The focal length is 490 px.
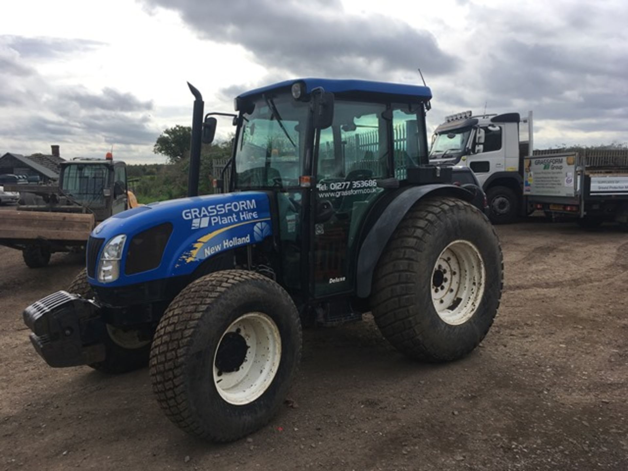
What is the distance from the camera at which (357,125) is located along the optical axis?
3.94 metres

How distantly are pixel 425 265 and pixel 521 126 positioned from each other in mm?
10587

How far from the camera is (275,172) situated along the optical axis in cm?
389

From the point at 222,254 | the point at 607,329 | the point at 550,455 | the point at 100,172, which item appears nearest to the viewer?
the point at 550,455

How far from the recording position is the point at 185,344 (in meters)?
2.76

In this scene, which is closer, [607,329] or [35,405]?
[35,405]

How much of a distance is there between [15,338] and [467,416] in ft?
15.5

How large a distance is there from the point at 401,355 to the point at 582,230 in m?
9.71

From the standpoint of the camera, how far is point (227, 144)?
20.7 meters

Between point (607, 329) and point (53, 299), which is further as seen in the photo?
point (607, 329)

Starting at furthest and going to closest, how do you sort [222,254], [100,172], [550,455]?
[100,172] > [222,254] > [550,455]

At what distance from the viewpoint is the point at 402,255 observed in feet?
12.4

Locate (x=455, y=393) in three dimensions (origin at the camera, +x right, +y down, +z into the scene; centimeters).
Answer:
(103, 115, 361)

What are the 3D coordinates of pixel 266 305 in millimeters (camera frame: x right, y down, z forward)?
(-300, 444, 3105)

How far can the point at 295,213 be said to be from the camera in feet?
12.1

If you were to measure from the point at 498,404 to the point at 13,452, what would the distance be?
3.17 m

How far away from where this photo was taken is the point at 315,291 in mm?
3756

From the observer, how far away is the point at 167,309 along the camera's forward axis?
3.05 metres

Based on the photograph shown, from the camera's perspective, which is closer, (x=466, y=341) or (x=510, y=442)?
(x=510, y=442)

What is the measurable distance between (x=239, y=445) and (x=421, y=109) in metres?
3.11

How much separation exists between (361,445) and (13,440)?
7.38 ft

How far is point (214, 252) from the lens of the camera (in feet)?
11.3

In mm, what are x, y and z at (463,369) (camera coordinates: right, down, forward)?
(1216, 1083, 3996)
